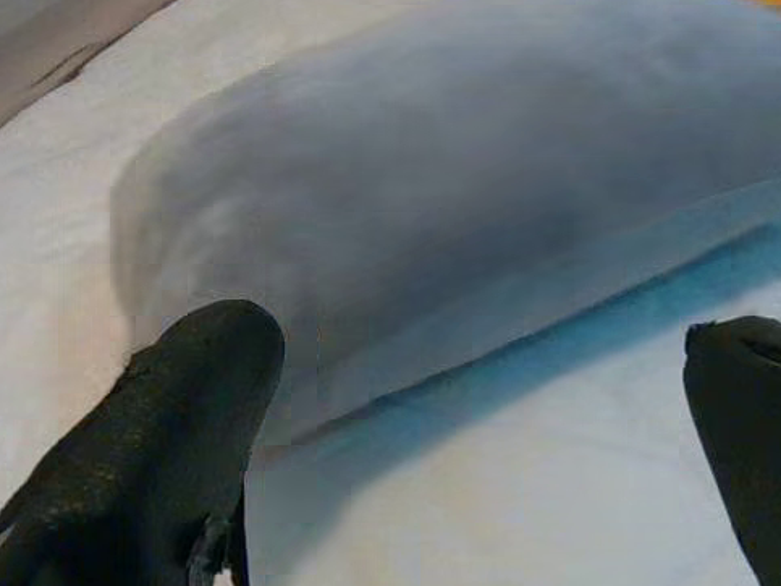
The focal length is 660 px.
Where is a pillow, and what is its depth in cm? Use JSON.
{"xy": [432, 185], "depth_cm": 27.1}
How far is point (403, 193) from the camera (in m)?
0.268
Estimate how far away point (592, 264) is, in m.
0.314
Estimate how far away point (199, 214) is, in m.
0.267
